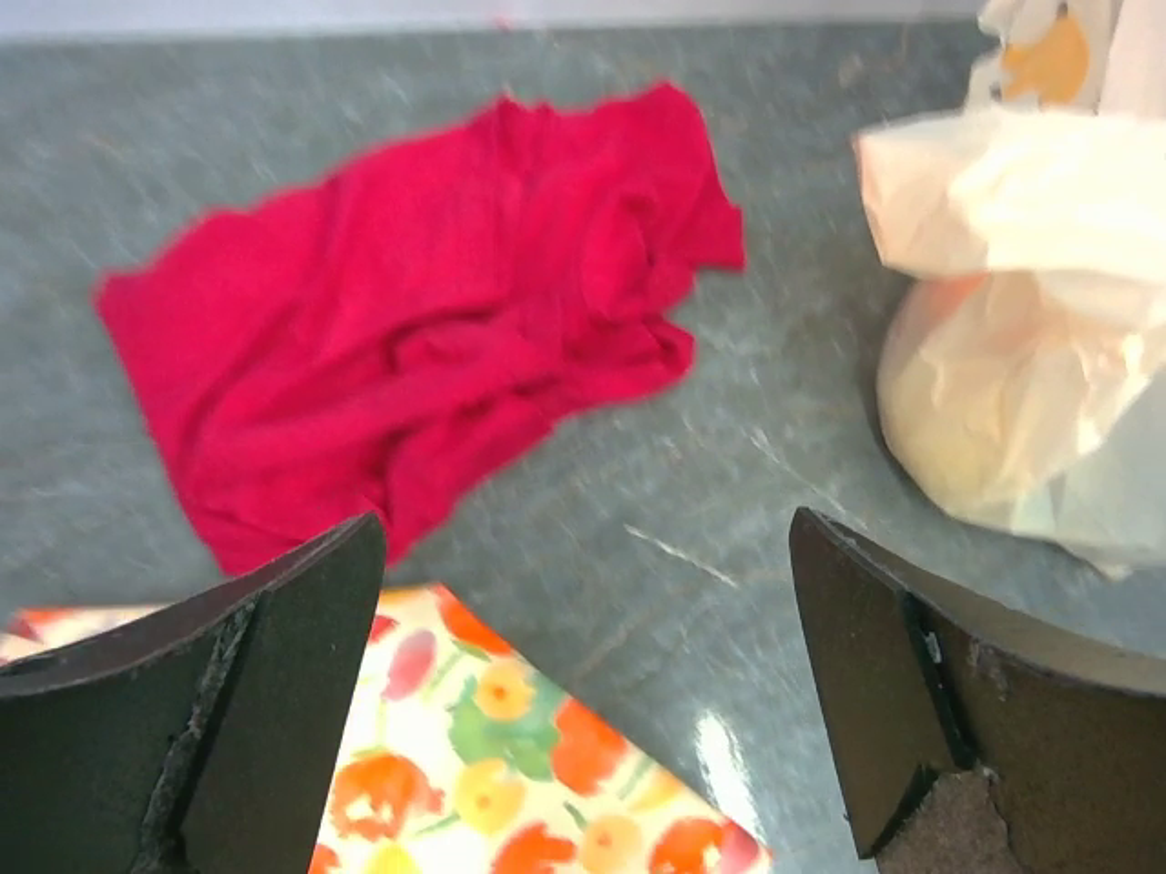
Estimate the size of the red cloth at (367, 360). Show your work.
Real size: about 36.4 cm
Opposite edges: (158, 444), (738, 212)
Size in pixels = sqrt((738 - 158)^2 + (444 - 212)^2) = 625 px
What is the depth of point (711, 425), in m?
0.421
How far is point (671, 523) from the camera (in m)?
0.396
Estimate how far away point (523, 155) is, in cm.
44.6
